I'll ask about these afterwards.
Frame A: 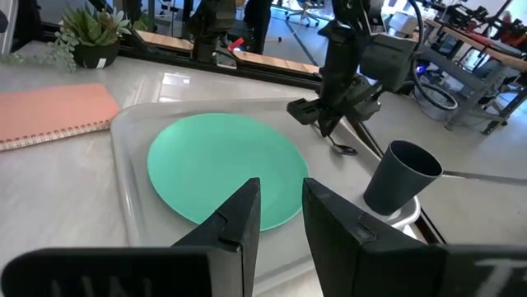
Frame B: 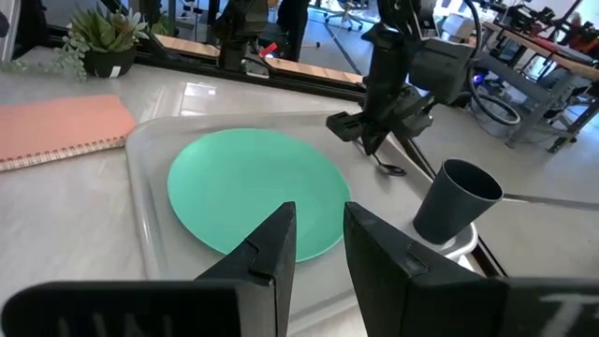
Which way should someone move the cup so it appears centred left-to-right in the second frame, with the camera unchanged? left
